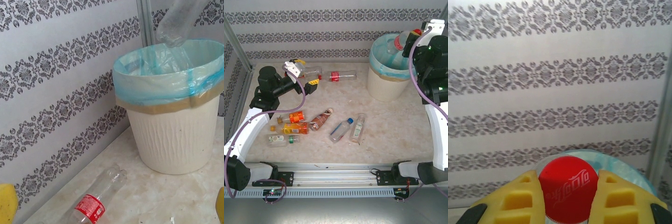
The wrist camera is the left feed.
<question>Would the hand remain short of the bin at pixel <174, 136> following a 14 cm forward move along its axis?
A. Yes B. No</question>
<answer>A. Yes</answer>
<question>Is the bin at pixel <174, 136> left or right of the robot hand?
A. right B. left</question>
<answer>A. right</answer>
